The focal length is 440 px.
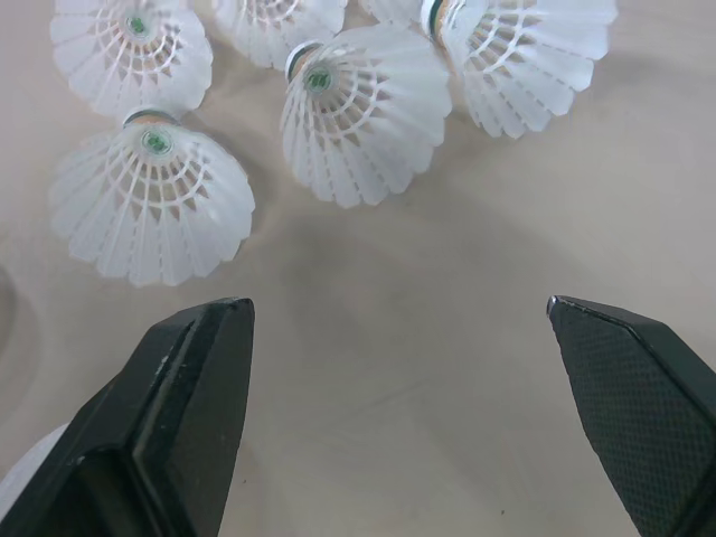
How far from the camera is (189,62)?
205 millimetres

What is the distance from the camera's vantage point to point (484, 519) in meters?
0.103

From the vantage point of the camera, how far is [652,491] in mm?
66

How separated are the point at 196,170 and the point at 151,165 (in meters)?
0.017

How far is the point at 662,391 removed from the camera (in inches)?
2.54

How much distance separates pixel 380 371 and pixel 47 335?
0.122 m

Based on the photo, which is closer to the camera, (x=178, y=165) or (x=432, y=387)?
(x=432, y=387)

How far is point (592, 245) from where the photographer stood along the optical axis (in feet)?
0.459

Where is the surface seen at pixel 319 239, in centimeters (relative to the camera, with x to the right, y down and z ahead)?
(-1.5, -1.1, 15.7)

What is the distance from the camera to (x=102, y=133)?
19.8 centimetres

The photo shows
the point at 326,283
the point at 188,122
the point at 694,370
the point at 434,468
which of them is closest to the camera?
the point at 694,370

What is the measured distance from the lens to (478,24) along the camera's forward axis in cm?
17.8

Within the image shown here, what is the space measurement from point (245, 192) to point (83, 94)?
9.7 cm

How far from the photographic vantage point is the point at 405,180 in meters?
0.163

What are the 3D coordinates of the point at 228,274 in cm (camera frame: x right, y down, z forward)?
(-4.7, 0.2, 15.5)

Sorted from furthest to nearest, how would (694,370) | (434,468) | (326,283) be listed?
(326,283) > (434,468) > (694,370)

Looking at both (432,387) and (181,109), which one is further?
(181,109)

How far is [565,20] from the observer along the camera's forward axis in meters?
0.165

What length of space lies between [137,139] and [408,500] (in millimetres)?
161

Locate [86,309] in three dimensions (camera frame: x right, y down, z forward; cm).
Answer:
(-10.0, 1.4, 15.8)

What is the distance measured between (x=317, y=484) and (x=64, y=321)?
0.111 meters

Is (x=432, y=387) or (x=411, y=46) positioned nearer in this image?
(x=432, y=387)

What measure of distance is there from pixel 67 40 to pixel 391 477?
0.747ft
